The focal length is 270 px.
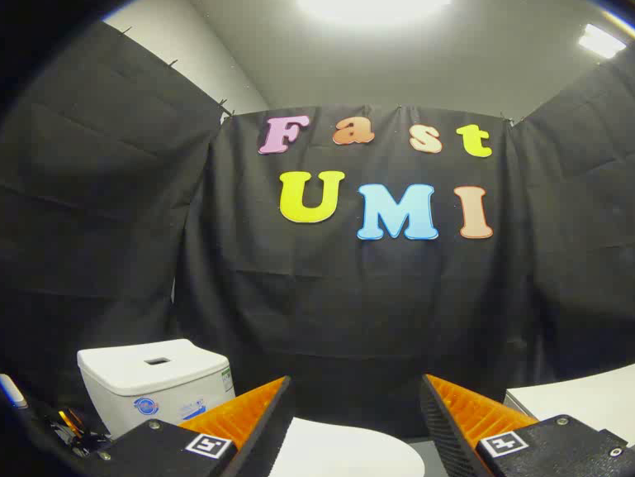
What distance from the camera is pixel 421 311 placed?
1069mm

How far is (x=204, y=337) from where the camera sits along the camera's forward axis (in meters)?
1.173

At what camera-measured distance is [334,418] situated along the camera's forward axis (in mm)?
1004

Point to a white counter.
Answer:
[616, 401]

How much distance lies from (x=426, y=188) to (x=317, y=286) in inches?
29.30

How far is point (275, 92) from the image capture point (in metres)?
2.741

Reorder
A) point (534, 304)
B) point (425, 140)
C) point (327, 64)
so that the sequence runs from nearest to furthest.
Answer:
point (534, 304) < point (425, 140) < point (327, 64)

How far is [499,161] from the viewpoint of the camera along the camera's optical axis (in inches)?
47.26

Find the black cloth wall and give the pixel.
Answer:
[348,313]

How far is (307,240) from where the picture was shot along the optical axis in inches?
49.87

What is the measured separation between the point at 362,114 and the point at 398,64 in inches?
51.05

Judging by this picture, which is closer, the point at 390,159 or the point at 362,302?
the point at 362,302

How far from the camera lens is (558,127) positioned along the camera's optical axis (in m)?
0.900

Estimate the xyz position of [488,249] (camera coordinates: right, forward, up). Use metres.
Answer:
(0.784, 1.073, -0.040)

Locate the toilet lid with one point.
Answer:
[344,463]

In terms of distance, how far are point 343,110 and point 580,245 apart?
5.024 feet

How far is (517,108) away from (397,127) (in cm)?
190.0

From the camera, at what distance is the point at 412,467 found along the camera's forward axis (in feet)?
0.980

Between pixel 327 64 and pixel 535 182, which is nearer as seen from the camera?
pixel 535 182

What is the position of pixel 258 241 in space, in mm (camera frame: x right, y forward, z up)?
(-283, 1283, -14)
